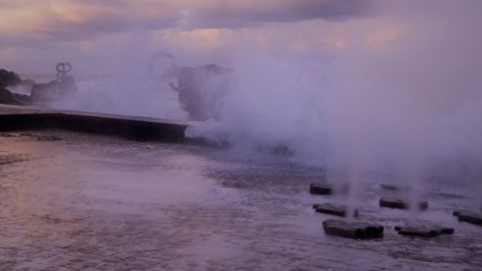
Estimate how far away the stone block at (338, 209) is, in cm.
492.6
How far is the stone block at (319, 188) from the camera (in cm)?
586.9
